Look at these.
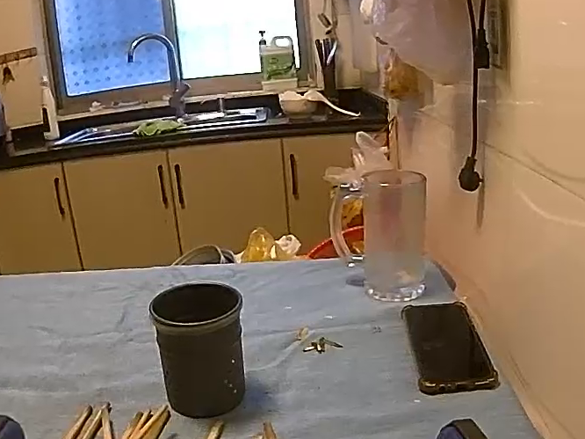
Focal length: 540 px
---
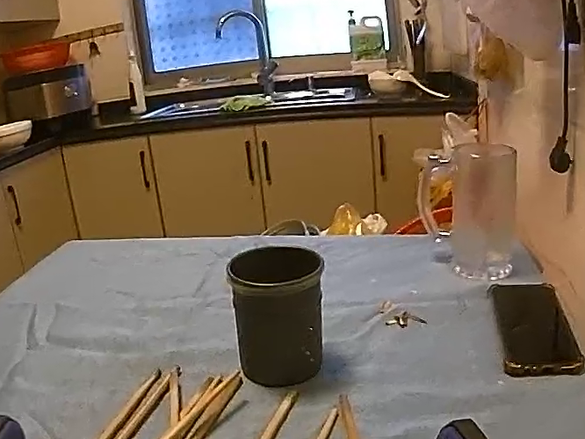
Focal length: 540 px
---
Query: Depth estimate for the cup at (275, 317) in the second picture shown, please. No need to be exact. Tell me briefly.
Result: Somewhere near 43 cm.
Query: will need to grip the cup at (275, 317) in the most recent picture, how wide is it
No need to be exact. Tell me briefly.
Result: 7 cm, roughly.
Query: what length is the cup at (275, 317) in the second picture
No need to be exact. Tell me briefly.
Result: 13 cm or so.
